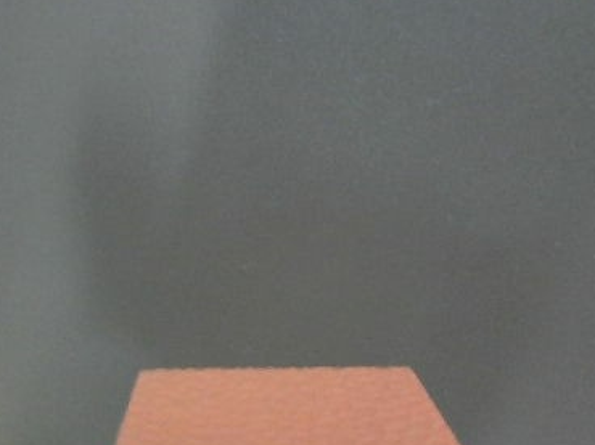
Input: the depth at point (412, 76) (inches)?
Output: Roughly 8.2 inches.
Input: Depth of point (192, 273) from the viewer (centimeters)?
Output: Estimated at 21.2 centimeters.
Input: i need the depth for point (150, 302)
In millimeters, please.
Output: Roughly 213 millimeters.
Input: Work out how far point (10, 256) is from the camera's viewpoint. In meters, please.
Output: Estimated at 0.211 meters.
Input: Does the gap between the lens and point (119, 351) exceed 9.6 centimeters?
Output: Yes
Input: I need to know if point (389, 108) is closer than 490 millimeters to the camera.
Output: Yes
